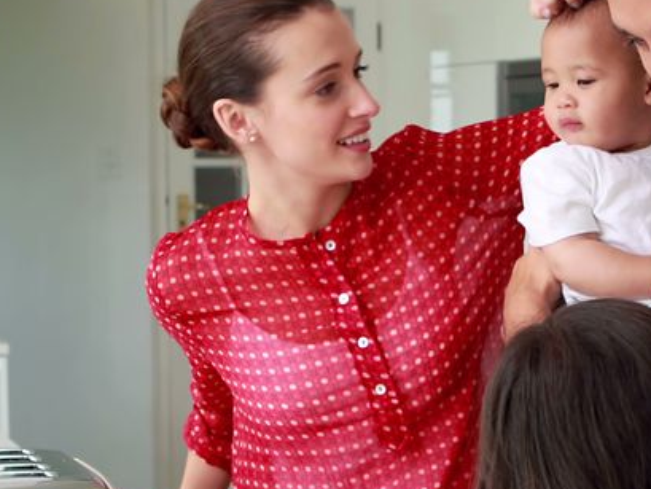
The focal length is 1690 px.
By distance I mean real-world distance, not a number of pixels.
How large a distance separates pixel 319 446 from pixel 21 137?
4.38m

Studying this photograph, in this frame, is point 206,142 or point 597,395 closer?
point 597,395

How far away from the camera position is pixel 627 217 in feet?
6.55

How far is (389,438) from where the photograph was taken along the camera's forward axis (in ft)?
6.73

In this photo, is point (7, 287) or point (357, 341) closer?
point (357, 341)

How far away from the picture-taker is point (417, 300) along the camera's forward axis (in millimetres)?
2066

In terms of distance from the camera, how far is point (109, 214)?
20.6ft

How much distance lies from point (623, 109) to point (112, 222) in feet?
14.5

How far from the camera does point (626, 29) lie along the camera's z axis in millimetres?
1495

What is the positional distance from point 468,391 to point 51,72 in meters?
4.36

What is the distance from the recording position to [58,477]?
180cm

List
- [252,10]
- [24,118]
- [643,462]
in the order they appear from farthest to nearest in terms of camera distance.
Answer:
[24,118]
[252,10]
[643,462]

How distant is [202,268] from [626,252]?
52 cm

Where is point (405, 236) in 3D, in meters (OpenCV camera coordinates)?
(0.10, -0.01, 2.09)

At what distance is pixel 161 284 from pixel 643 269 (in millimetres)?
590

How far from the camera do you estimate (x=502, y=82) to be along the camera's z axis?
5093mm

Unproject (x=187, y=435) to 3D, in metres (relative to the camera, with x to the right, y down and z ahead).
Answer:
(-0.18, 0.25, 2.24)

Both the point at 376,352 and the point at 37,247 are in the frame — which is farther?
the point at 37,247

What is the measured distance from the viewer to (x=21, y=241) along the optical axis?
633 centimetres

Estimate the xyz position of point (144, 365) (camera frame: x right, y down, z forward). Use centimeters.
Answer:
(-67, 45, 631)

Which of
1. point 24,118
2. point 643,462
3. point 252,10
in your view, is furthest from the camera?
point 24,118

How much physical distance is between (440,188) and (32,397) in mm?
4438

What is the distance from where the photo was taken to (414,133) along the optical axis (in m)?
2.19
